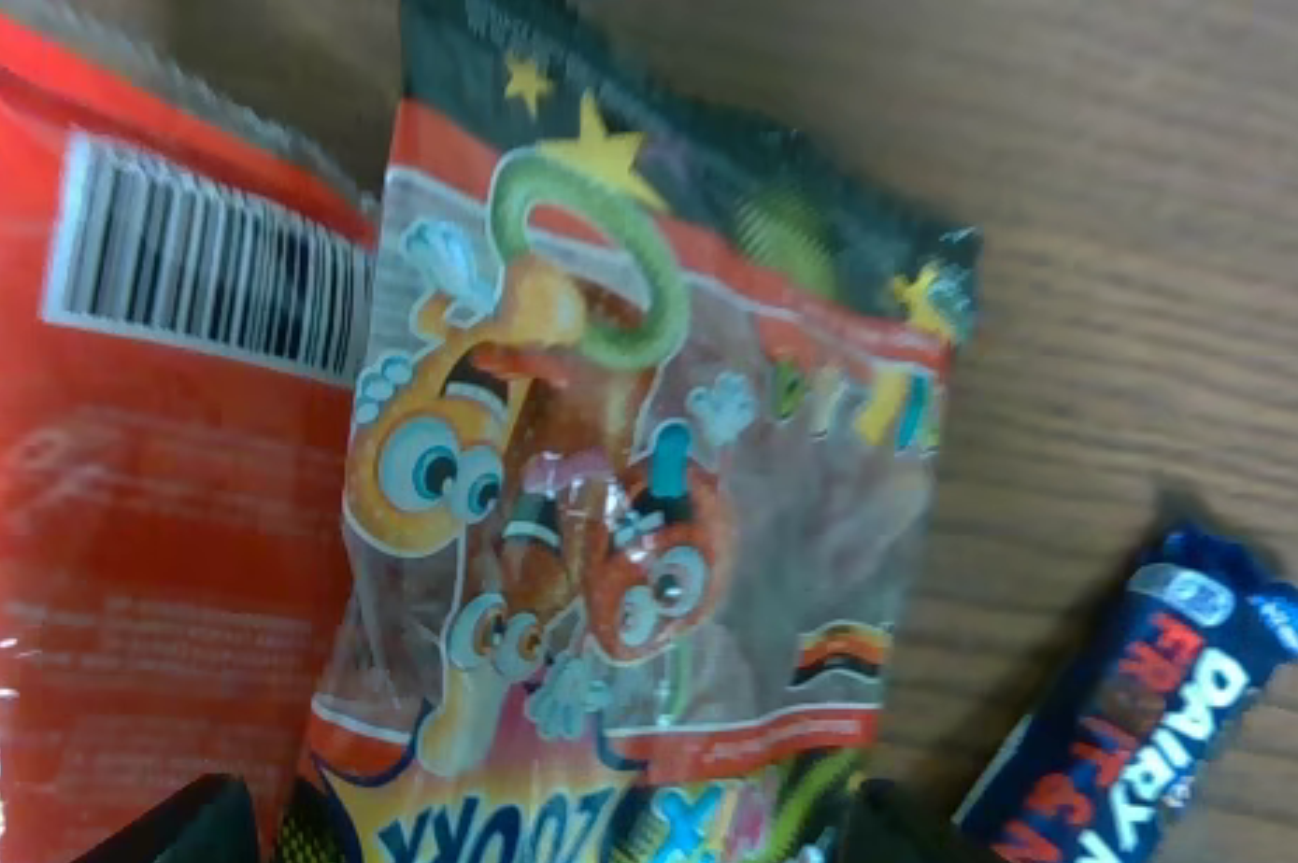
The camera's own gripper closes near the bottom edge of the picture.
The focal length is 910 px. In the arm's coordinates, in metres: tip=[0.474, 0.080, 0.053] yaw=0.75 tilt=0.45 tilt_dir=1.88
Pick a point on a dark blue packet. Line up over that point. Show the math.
Dark blue packet: pixel (1086, 783)
Going straight down, the gripper lands at: (523, 802)
Offset right in the image ≈ 0.107 m
Offset up in the image ≈ -0.018 m, ignoring height (the point only appears above the landing spot because of the viewpoint)
Image right, in the arm's axes = (cos(yaw), sin(yaw)) = (cos(0.75), sin(0.75)) = (0.732, 0.682)
Image up, in the arm's axes = (-sin(yaw), cos(yaw)) = (-0.682, 0.732)
Move = offset right * image right + offset up * image up = 0.107 * (0.732, 0.682) + (-0.018) * (-0.682, 0.732) = (0.091, 0.060) m
New position = tip + move = (0.474, 0.080) + (0.091, 0.060) = (0.565, 0.140) m
Length of the move = sqrt(0.091^2 + 0.060^2) = 0.109 m
Already lined up (within 0.02 m)? 0.109 >= 0.02, so no
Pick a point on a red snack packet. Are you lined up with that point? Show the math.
Red snack packet: pixel (138, 570)
Going straight down, the gripper lands at: (523, 802)
Offset right in the image ≈ -0.040 m
Offset up in the image ≈ 0.026 m
Image right, in the arm's axes = (cos(yaw), sin(yaw)) = (cos(0.75), sin(0.75)) = (0.732, 0.682)
Image up, in the arm's axes = (-sin(yaw), cos(yaw)) = (-0.682, 0.732)
Move = offset right * image right + offset up * image up = -0.040 * (0.732, 0.682) + 0.026 * (-0.682, 0.732) = (-0.047, -0.008) m
New position = tip + move = (0.474, 0.080) + (-0.047, -0.008) = (0.427, 0.072) m
Length of the move = sqrt((-0.047)^2 + (-0.008)^2) = 0.048 m
Lined up (within 0.02 m)? 0.048 >= 0.02, so no
